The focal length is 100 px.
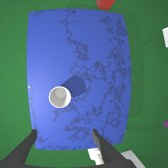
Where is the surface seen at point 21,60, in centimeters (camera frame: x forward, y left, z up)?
(102.4, 73.4, 29.4)

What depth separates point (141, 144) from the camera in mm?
1507

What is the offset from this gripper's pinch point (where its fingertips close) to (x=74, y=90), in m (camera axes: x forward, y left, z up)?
(0.353, 0.019, 0.040)

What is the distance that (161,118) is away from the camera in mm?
1544

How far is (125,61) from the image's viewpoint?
52.5 cm

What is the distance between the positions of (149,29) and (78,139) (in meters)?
1.895

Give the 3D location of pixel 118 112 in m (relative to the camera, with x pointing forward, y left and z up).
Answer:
(0.544, -0.202, -0.156)

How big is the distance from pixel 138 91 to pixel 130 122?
0.456 m

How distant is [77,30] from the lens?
0.463 m

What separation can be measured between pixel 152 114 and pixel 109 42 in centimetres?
161.5

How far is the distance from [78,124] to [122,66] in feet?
1.266

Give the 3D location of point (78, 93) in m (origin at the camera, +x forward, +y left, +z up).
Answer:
(0.490, 0.026, -0.045)

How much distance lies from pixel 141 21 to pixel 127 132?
69.11 inches

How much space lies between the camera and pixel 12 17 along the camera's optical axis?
931mm

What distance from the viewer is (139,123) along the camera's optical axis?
4.677ft

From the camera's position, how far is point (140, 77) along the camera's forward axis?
1.340 meters

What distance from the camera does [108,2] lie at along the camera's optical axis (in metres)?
0.988

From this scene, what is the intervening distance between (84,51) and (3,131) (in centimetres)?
155.2

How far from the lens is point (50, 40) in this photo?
17.43 inches
